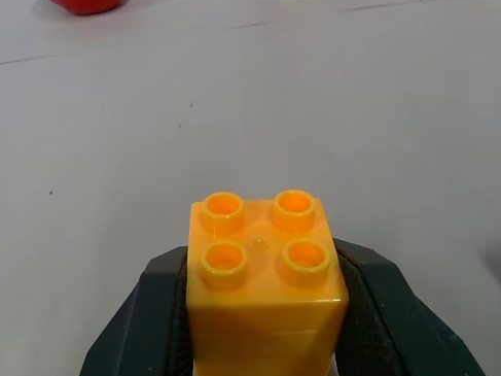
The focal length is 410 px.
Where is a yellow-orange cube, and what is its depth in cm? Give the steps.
Pixel: (265, 298)
Opposite edges: (186, 296), (347, 291)
Apparent size = √((347 - 186)² + (296 - 291)²) = 161 px
Physical size ≈ 3.1 cm
Depth = focal length × physical size / apparent size = 410 × 3.1 / 161 = 7.9 cm
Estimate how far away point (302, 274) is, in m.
0.075
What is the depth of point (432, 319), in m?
0.065
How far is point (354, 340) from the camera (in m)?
0.075
